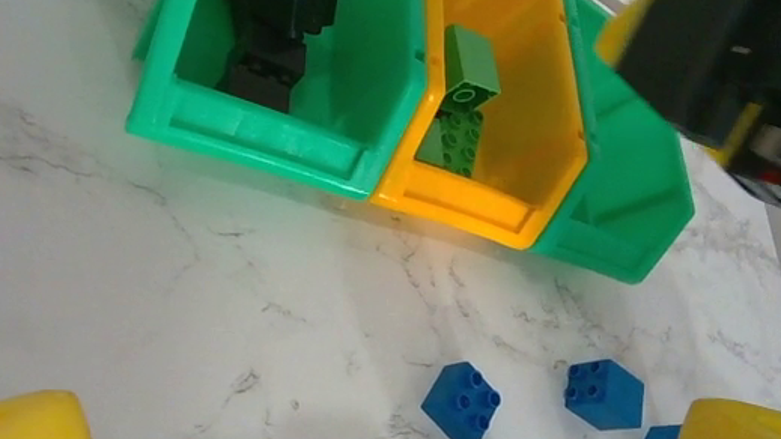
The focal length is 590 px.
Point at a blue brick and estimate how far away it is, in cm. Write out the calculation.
Location: (605, 394)
Edges: (565, 394), (643, 394)
Span in the image = 643 − 565 = 78 px
True span ≈ 5.1 cm
Depth = focal length × true span / span in the image = 590 × 5.1 / 78 = 38.6 cm
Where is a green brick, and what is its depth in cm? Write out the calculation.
Location: (471, 63)
Edges: (470, 110), (474, 32)
Span in the image = √((474 − 470)² + (110 − 32)²) = 78 px
True span ≈ 4.6 cm
Depth = focal length × true span / span in the image = 590 × 4.6 / 78 = 34.8 cm
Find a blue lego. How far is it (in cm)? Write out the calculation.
Location: (461, 403)
Edges: (438, 379), (486, 427)
Span in the image = √((486 − 438)² + (427 − 379)²) = 68 px
True span ≈ 3.6 cm
Depth = focal length × true span / span in the image = 590 × 3.6 / 68 = 31.2 cm
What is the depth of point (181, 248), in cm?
27.0
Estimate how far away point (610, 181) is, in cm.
45.8
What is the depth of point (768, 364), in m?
0.586
